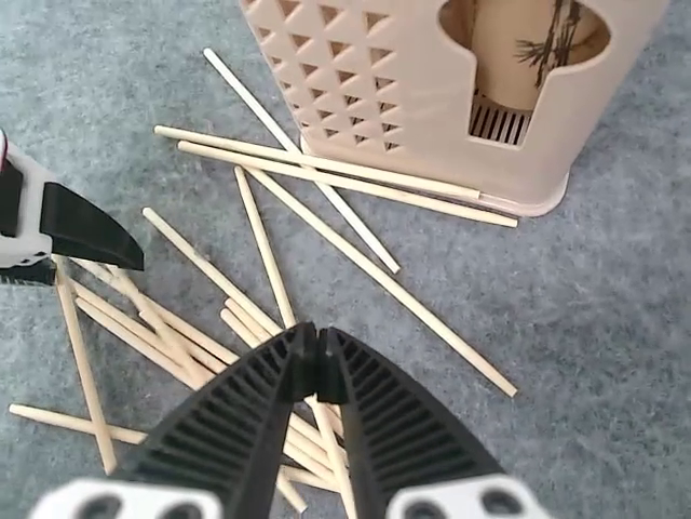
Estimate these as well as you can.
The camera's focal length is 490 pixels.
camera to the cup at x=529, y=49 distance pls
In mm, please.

154 mm

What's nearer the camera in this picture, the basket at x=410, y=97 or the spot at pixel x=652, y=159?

The basket at x=410, y=97

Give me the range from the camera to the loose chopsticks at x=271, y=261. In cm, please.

25.7 cm

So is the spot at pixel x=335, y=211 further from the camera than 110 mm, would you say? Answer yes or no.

Yes

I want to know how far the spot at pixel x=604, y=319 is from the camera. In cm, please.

22.6 cm

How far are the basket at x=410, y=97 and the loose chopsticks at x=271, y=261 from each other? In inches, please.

4.5 in

